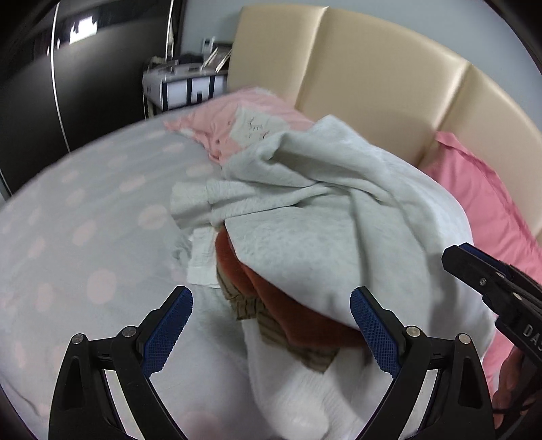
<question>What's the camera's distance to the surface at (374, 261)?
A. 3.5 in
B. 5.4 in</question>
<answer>B</answer>
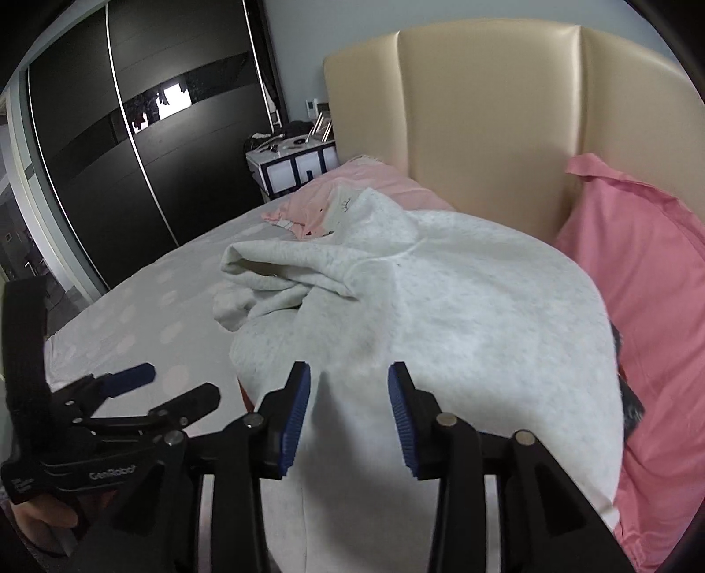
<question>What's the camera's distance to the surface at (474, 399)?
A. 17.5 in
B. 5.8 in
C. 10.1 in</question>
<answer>B</answer>
